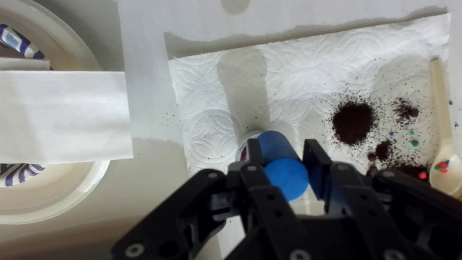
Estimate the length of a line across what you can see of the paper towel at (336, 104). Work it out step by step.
Physical size ≈ 25.9 cm
Edge pixels: (183, 130), (429, 89)
Apparent size = sqrt((429 - 183)^2 + (130 - 89)^2) = 249 px
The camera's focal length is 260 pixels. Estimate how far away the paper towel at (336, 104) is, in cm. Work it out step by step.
Distance from the camera = focal length * physical size / apparent size = 260 * 25.9 / 249 = 27.0 cm
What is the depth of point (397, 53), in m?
0.267
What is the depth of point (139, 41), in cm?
25.4
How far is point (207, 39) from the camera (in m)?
0.256
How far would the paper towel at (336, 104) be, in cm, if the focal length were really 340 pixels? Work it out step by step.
Distance from the camera = focal length * physical size / apparent size = 340 * 25.9 / 249 = 35.4 cm
